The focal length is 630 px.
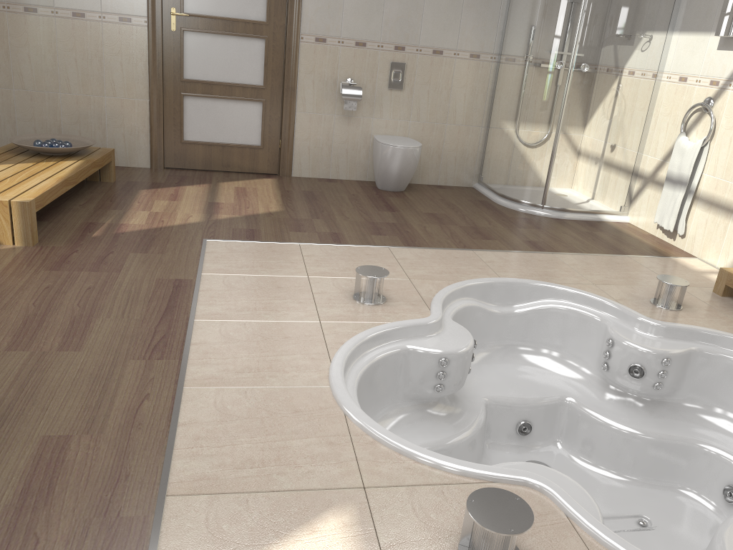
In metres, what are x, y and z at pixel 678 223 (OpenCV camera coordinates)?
(2.03, -0.33, 4.14)

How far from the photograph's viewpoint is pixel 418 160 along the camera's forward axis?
4748mm

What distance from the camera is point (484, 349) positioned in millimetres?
3209

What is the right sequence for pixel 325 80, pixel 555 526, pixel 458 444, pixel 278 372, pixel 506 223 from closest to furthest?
pixel 555 526 < pixel 278 372 < pixel 458 444 < pixel 506 223 < pixel 325 80

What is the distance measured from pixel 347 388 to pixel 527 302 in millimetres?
1393

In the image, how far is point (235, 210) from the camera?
3.96 meters

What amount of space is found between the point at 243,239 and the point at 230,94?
5.85 feet

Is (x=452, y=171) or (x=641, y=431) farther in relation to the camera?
(x=452, y=171)

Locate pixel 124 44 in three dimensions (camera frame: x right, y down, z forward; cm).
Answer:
(-171, -163, 449)

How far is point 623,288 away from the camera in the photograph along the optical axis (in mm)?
3295

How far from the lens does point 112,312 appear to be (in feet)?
8.02

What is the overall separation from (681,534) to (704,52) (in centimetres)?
296

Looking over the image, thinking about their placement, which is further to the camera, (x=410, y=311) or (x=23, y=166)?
(x=23, y=166)

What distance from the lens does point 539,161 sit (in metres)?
4.57

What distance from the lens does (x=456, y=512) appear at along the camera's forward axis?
1.58 meters

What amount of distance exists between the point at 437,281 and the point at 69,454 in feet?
6.25

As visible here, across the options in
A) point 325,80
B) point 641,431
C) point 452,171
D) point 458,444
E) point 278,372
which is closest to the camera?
point 278,372

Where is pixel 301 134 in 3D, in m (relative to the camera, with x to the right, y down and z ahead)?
(-0.51, -1.09, 4.93)

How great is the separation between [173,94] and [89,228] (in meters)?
1.71

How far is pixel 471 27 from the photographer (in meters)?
4.87

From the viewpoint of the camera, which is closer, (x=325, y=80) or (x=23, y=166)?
(x=23, y=166)

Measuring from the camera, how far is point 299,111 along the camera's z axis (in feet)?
16.0

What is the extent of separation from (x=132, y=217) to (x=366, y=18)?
2.33 metres
